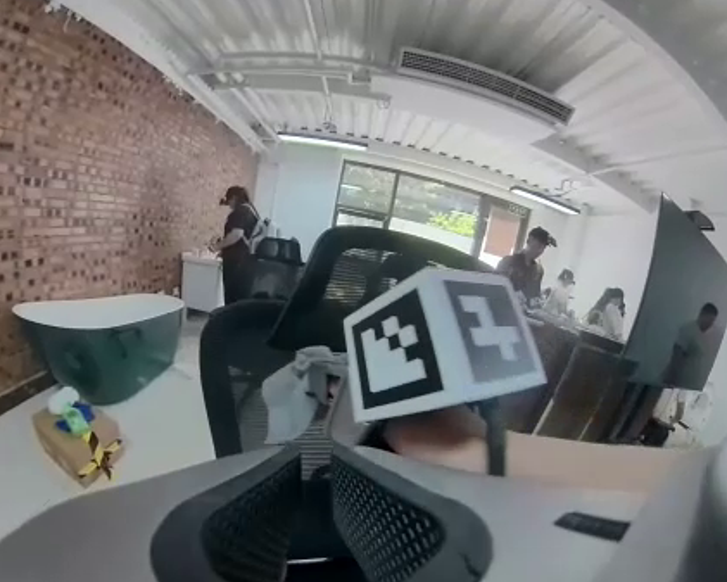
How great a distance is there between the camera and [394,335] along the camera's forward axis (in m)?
0.134

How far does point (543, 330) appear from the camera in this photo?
108.5cm

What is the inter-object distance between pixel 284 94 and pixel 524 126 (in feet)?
7.872

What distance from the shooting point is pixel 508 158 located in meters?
3.069

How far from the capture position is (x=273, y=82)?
2032 mm

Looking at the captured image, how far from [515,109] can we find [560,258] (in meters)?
3.052

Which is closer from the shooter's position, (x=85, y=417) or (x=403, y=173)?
(x=85, y=417)

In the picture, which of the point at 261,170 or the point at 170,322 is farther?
the point at 261,170

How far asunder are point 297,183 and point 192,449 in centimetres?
369.7

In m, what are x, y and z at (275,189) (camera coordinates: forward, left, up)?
(3.735, 1.313, 1.594)

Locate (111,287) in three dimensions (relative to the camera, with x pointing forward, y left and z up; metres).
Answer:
(1.411, 1.863, 0.058)

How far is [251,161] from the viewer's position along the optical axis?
3399 mm

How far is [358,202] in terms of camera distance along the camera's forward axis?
3.955m

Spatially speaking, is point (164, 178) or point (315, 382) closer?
point (315, 382)

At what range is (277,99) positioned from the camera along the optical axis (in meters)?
2.568

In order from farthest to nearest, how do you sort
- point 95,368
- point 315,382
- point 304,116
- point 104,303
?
point 304,116 > point 104,303 > point 95,368 > point 315,382

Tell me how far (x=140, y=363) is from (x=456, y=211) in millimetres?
4314

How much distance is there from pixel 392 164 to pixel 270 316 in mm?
4082

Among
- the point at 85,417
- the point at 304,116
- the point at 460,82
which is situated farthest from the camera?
the point at 304,116

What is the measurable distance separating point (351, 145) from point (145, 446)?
342.1 centimetres

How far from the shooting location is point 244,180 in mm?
3294

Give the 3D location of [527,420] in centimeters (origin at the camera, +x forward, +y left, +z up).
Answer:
(114.8, -84.6, -63.0)

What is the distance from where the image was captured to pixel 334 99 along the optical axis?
98.20 inches
